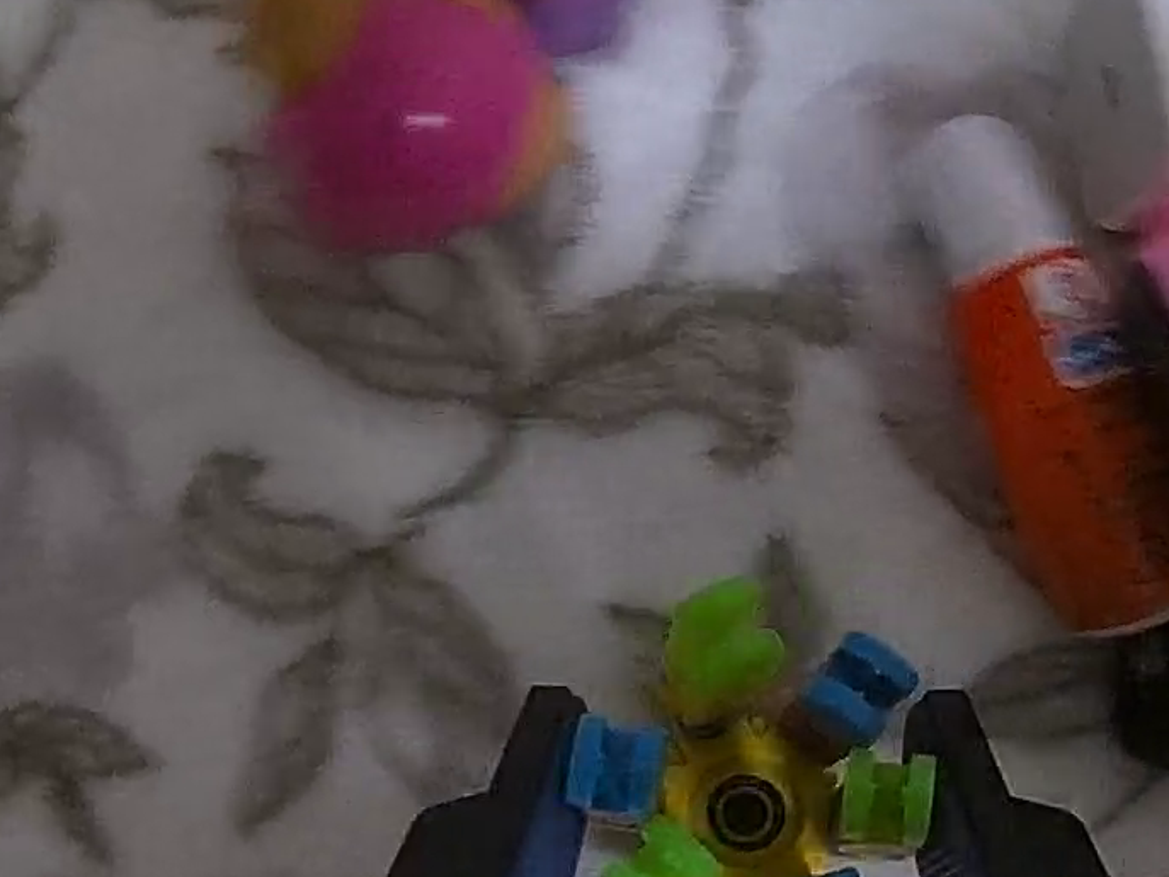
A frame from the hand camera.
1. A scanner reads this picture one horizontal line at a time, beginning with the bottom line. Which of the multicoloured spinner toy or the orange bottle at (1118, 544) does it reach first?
the multicoloured spinner toy
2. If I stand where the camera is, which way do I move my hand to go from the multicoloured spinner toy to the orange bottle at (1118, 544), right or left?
right
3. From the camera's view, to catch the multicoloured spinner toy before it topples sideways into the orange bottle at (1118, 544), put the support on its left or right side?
right
